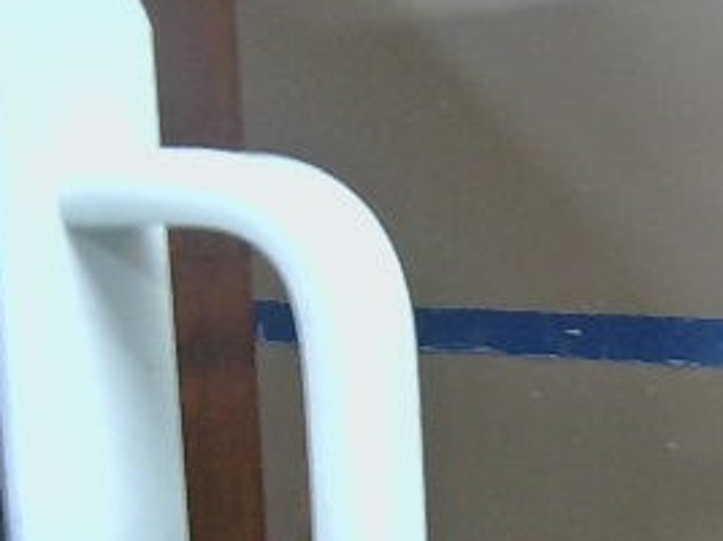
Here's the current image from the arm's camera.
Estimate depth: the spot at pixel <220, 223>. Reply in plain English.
Somewhere near 12.3 cm.

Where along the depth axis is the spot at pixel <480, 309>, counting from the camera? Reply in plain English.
Approximately 26.9 cm.

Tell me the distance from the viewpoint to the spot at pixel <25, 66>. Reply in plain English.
Estimated at 12.4 cm.

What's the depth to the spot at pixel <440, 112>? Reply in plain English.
27.2 cm, roughly.

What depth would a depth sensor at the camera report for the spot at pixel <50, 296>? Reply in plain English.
It's 12.6 cm away.

